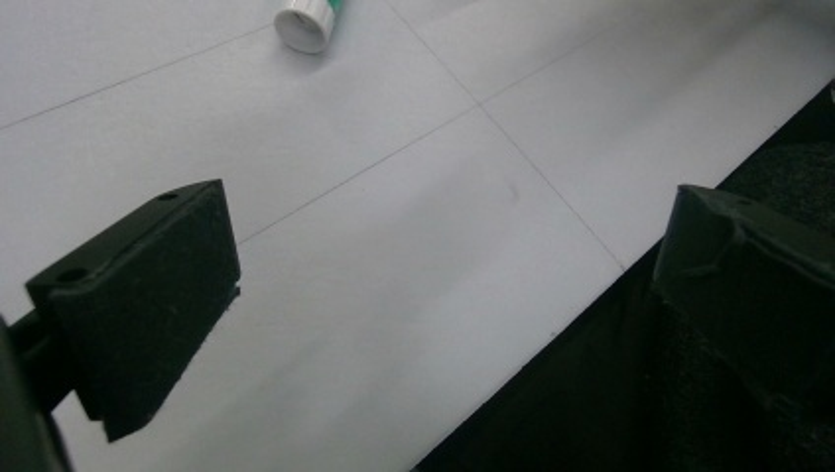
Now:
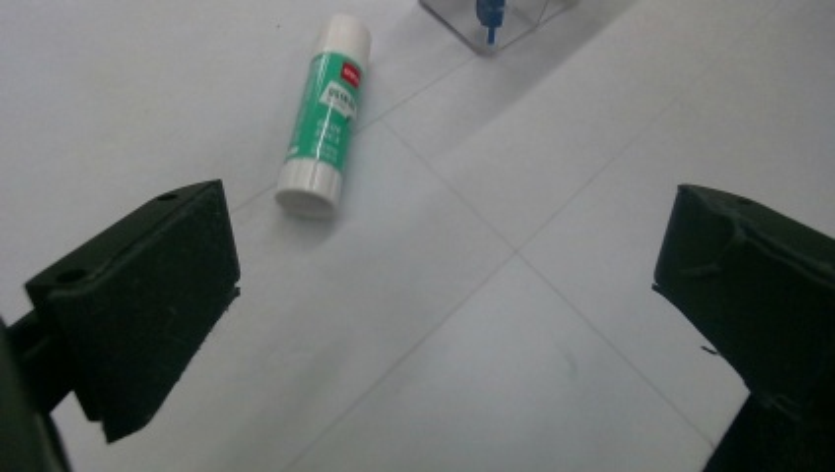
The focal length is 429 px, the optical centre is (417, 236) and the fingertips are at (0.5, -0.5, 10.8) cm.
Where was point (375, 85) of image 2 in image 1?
out of view
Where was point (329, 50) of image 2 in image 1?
out of view
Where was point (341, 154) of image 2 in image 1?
out of view
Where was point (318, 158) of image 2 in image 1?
out of view
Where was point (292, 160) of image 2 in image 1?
out of view
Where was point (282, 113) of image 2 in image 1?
out of view
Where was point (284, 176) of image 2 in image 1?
[283, 3]
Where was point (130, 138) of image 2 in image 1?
out of view
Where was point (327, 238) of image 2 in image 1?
[318, 70]
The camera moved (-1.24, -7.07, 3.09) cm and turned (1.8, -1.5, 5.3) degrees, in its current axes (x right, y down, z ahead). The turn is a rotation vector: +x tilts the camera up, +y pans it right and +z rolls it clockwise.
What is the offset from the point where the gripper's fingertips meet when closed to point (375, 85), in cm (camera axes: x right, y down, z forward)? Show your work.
In image 1: out of view, so can't triangulate
Depth ≈ 21.6 cm
Right of the camera = (x - centre x) · depth / focal length = (375 - 417) · 21.6 / 429 = -2.1 cm
Down from the camera = (y - centre y) · depth / focal length = (85 - 236) · 21.6 / 429 = -7.6 cm
From the fingertips = (right, down, depth) - fingertips = (-2.1, -7.6, 21.6) - (0.5, -0.5, 10.8) = (-2.6, -7.1, 10.8) cm
If I closed now, would that point be between the fingertips? no
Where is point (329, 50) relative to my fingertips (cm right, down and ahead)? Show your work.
In image 1: out of view, so can't triangulate
Depth ≈ 19.0 cm
Right of the camera = (x - centre x) · depth / focal length = (329 - 417) · 19.0 / 429 = -3.9 cm
Down from the camera = (y - centre y) · depth / focal length = (50 - 236) · 19.0 / 429 = -8.2 cm
From the fingertips = (right, down, depth) - fingertips = (-3.9, -8.2, 19.0) - (0.5, -0.5, 10.8) = (-4.4, -7.7, 8.2) cm
If I closed now, would that point be between the fingertips? no
